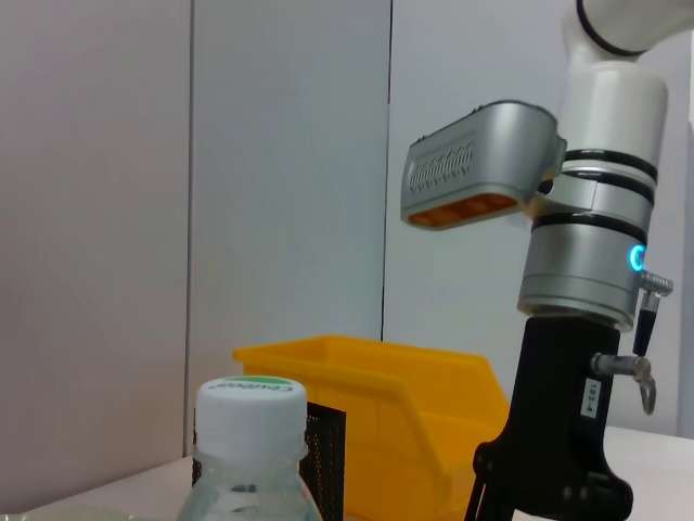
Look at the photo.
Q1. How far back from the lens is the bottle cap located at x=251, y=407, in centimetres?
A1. 17.8 cm.

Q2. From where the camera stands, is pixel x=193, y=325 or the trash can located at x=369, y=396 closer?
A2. The trash can located at x=369, y=396.

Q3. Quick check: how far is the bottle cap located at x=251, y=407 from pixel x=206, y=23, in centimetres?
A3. 59.5 cm.

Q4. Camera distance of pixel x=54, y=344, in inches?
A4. 21.9 in.

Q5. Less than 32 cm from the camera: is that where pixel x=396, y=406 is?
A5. No.

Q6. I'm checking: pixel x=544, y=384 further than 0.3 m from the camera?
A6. Yes.

